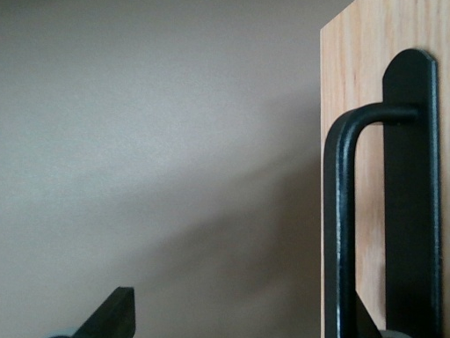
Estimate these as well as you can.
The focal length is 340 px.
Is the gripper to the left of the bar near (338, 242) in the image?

yes

